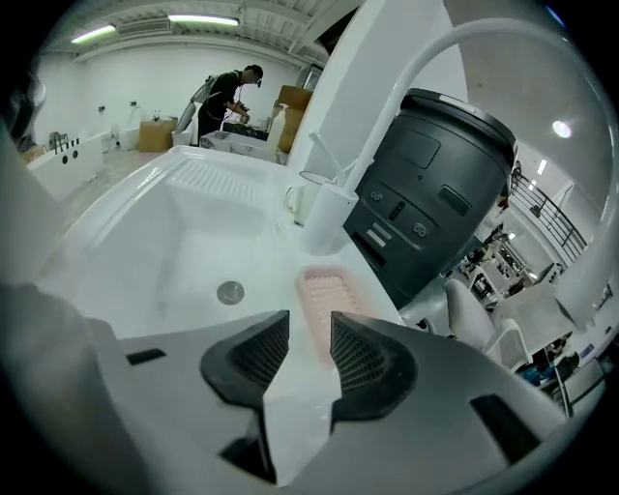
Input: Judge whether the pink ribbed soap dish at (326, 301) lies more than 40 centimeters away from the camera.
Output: No.
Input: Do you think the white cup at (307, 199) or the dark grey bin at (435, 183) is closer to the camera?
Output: The white cup.
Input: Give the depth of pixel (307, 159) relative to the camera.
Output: Roughly 50.2 centimeters.
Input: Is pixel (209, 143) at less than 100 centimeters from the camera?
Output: Yes.
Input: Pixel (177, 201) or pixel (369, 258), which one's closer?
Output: Pixel (177, 201).
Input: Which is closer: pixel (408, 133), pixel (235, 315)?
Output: Pixel (235, 315).
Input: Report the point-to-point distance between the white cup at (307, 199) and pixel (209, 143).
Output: Roughly 70.3 centimeters.
